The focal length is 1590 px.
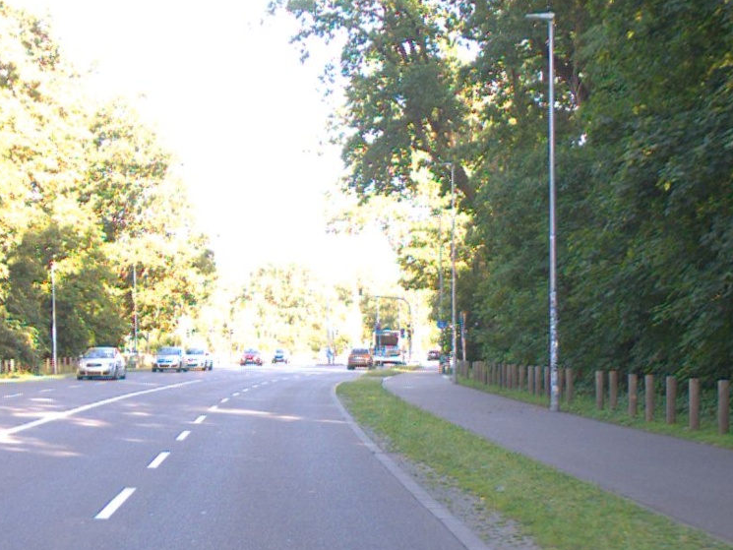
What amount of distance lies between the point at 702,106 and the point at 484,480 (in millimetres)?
9851

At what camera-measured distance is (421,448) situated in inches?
991

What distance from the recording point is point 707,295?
2516 centimetres

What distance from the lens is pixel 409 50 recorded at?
69.9 m

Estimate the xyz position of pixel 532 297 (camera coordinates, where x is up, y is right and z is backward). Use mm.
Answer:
(-595, 4478, -43368)

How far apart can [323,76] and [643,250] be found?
3833cm

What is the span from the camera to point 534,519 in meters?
14.6

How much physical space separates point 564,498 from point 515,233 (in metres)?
29.1

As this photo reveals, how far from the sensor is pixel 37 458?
2214 cm

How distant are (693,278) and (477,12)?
986 inches

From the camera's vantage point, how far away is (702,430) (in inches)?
1054

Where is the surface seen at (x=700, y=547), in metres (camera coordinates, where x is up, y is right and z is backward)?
(-2.01, 2.56, -12.34)

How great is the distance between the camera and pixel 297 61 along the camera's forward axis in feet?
233

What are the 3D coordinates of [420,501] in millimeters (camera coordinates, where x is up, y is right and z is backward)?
(-2275, 569, -16734)

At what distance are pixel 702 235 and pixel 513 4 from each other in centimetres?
1592

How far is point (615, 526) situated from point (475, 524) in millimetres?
1467

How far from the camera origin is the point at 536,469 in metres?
20.1

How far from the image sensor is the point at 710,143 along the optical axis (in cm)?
2453
